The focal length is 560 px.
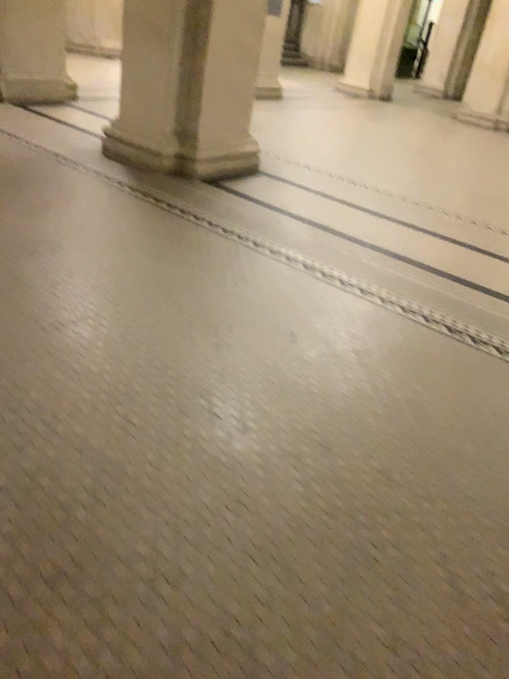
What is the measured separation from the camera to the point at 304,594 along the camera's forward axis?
1368 mm

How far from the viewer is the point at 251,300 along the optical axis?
270 cm

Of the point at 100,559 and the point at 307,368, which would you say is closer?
the point at 100,559

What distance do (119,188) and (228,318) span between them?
1856mm

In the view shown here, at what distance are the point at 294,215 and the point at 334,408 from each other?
231cm

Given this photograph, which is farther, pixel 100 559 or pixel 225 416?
pixel 225 416

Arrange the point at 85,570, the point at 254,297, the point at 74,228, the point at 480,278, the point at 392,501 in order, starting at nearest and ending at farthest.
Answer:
1. the point at 85,570
2. the point at 392,501
3. the point at 254,297
4. the point at 74,228
5. the point at 480,278

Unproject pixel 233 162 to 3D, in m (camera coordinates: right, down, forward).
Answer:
(-0.17, -1.42, 4.72)

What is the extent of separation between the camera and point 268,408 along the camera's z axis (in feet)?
6.50

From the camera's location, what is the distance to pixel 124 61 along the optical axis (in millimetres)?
4234

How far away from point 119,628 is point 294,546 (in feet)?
1.60

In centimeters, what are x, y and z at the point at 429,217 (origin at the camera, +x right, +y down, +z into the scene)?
(137, -89, 440)

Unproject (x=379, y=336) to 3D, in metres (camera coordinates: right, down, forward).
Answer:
(0.58, 0.02, 2.61)

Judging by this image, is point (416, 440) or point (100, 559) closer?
point (100, 559)

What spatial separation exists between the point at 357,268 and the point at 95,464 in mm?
2161

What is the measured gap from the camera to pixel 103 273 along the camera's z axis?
2695mm

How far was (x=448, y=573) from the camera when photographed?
4.90ft

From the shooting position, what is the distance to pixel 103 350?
214 centimetres

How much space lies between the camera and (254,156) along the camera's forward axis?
4.95 meters

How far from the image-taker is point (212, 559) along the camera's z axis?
141 cm

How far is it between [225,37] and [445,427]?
3505mm

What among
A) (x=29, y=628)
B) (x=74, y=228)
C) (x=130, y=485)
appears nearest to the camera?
(x=29, y=628)

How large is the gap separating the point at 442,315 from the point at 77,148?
10.3 ft
